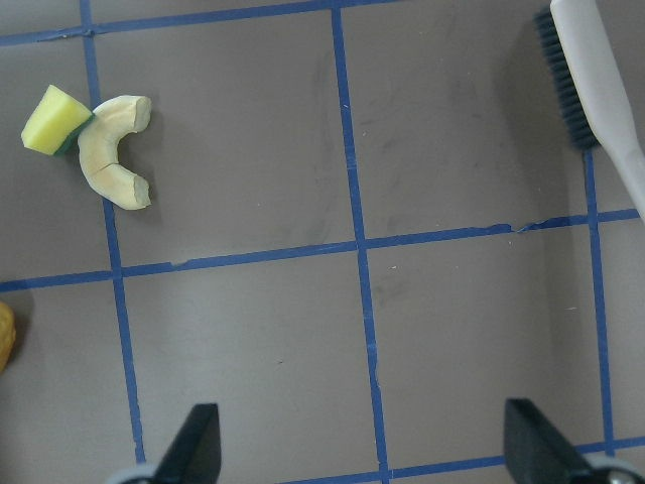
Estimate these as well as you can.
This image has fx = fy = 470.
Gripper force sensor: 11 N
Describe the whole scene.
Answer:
A grey-brown surface is divided into a grid by blue lines. A small yellow block and a pale curved piece lie at the upper left, a brush with a white handle is at the upper right, and part of a rounded yellow-orange object shows at the left edge. Two dark gripper fingers are visible at the bottom.
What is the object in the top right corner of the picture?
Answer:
A brush with dark bristles
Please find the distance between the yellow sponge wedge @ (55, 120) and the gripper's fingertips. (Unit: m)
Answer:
0.39 m
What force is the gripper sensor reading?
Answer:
11 N
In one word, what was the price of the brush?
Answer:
Unknown
